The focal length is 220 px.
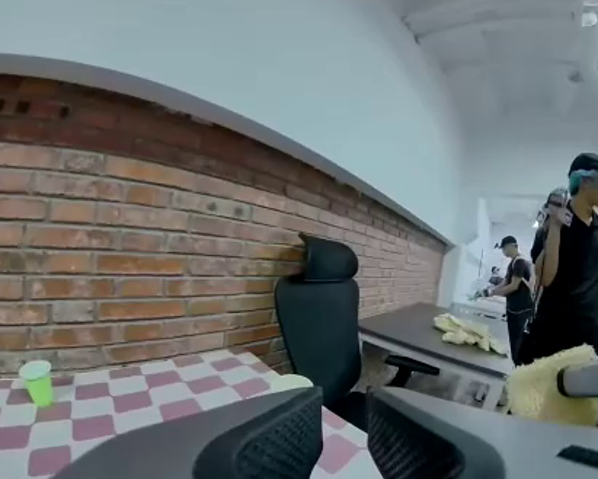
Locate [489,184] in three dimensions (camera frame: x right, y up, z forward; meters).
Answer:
(2.216, 0.780, 2.057)

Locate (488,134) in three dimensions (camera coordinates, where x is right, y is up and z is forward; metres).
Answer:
(2.230, 1.443, 2.069)

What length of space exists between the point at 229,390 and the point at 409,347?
30.21 inches

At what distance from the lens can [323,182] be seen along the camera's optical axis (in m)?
0.979

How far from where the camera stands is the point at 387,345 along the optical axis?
35.68 inches

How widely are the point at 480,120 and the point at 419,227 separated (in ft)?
6.453

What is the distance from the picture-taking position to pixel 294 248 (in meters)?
0.886

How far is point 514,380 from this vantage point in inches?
3.55

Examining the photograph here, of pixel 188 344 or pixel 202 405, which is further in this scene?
pixel 188 344

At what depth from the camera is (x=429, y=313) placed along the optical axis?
4.629ft

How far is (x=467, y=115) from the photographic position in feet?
7.087

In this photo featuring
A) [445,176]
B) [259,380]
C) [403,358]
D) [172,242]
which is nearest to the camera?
[259,380]

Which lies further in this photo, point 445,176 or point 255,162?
point 445,176

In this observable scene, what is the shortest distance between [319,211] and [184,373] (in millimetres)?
766

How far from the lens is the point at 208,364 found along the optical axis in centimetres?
57.7

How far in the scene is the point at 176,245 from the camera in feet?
2.029

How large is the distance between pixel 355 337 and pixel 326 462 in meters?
0.686

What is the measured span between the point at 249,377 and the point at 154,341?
0.961 feet

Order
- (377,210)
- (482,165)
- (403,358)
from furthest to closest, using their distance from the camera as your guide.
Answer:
(482,165)
(377,210)
(403,358)

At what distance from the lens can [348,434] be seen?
323 mm

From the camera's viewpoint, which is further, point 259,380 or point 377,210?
point 377,210

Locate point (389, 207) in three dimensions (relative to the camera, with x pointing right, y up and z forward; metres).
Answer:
(0.524, 0.204, 1.245)

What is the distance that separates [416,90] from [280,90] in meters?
1.192
